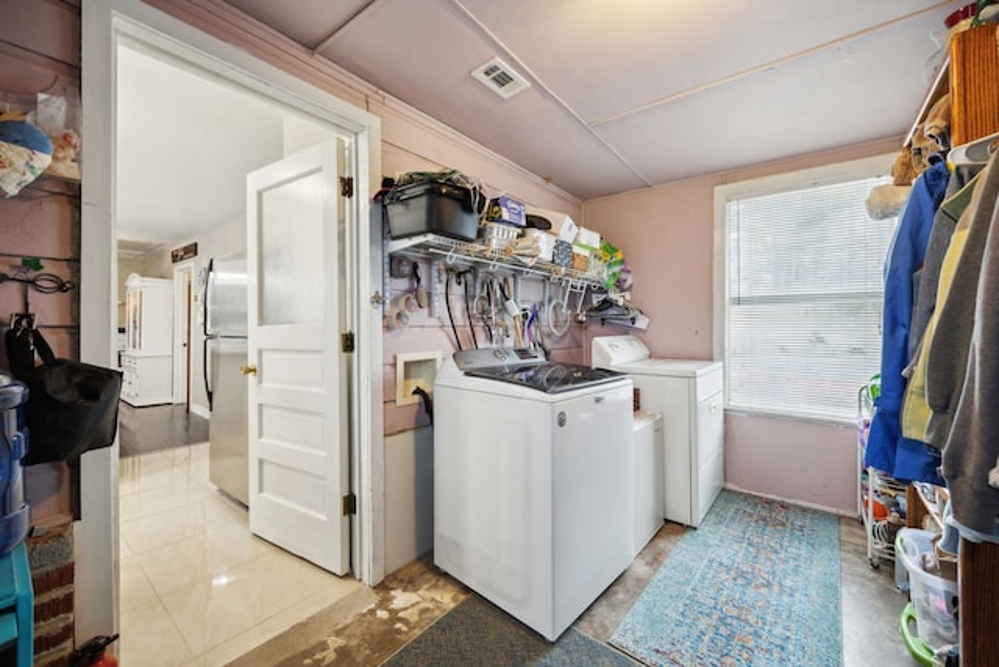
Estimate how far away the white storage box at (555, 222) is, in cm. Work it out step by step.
Endpoints: (525, 211), (578, 230)
Actual size ≈ 31.4 cm
Size in pixels = √((578 − 525)² + (230 − 211)²) = 56 px
Focal length ≈ 410 px
Distance from the camera = focal length × actual size ÷ size in pixels = 410 × 31.4 ÷ 56 = 229.9 cm
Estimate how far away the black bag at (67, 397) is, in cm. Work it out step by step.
Endpoints: (35, 329), (35, 465)
Actual size ≈ 32.4 cm
Size in pixels = 465 − 329 = 136 px
Distance from the camera = focal length × actual size ÷ size in pixels = 410 × 32.4 ÷ 136 = 97.7 cm
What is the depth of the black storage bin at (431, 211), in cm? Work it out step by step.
Endpoints: (384, 212), (478, 214)
Actual size ≈ 38.3 cm
Size in pixels = √((478 − 384)² + (214 − 212)²) = 94 px
Distance from the camera = focal length × actual size ÷ size in pixels = 410 × 38.3 ÷ 94 = 167.1 cm
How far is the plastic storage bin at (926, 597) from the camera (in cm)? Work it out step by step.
Endpoints: (914, 528), (946, 646)
Actual size ≈ 38.9 cm
Size in pixels = √((946 − 914)² + (646 − 528)²) = 122 px
Distance from the camera = focal length × actual size ÷ size in pixels = 410 × 38.9 ÷ 122 = 130.7 cm
